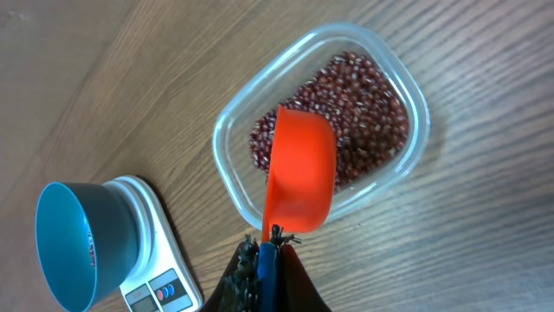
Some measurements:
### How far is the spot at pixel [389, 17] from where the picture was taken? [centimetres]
23.3 centimetres.

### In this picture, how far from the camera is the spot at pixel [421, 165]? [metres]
0.226 metres.

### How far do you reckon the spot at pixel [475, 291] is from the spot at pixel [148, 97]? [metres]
0.434 metres.

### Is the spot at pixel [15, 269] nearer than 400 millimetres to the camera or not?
Nope.

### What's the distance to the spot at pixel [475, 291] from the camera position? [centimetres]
21.2 centimetres.

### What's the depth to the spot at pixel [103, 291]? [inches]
12.8 inches.

